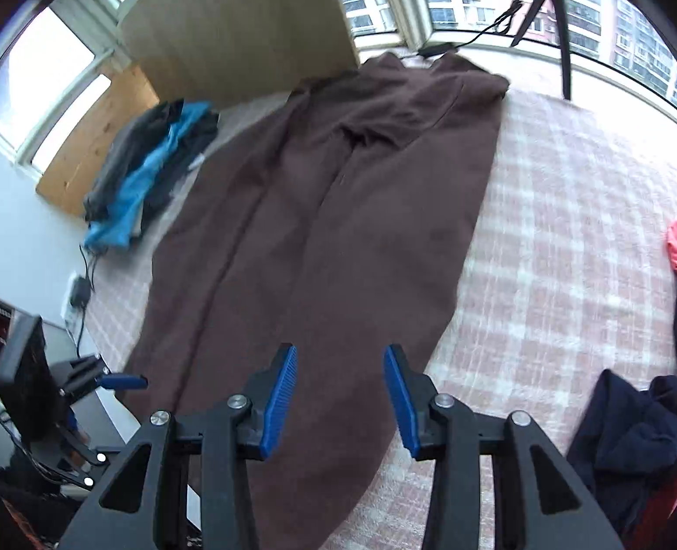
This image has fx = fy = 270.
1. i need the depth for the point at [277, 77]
roughly 0.376 m
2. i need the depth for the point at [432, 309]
roughly 0.169 m
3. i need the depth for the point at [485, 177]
roughly 0.193 m
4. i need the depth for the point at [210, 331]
roughly 0.222 m
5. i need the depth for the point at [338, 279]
roughly 0.194 m
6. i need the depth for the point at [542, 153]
roughly 0.182 m
